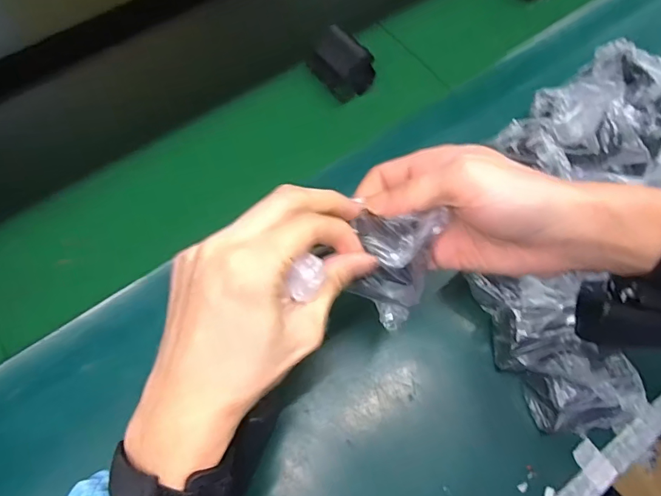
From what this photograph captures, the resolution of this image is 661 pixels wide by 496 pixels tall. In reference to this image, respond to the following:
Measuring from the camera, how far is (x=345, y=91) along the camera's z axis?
493 mm

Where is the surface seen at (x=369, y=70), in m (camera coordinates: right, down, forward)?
(0.041, -0.188, 0.487)

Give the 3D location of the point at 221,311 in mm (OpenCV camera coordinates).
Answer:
(-49, 29, 209)

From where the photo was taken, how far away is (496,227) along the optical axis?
24.8cm

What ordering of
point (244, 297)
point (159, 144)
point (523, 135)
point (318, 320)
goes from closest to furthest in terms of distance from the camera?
point (244, 297) < point (318, 320) < point (523, 135) < point (159, 144)

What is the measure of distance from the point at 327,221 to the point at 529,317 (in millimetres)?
195

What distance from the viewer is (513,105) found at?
1.466ft

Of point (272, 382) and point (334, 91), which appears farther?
point (334, 91)

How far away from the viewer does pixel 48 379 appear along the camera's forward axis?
37.5cm

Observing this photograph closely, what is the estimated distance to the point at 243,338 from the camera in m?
0.211

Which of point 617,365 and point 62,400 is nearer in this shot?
point 617,365

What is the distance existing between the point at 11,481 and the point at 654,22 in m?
0.788

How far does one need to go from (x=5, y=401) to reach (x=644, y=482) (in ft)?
3.069

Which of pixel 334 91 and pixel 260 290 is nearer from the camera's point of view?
pixel 260 290

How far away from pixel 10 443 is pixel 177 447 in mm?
241

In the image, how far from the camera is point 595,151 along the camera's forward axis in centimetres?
37.7

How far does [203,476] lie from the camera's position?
21.8 centimetres

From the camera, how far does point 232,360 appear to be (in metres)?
0.213

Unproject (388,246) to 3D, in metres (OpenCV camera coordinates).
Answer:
(0.034, -0.001, 0.264)

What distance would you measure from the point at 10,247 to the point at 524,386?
1.508 ft

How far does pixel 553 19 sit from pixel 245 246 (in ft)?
1.807

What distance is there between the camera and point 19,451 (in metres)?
0.364

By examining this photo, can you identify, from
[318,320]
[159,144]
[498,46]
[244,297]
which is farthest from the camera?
[498,46]
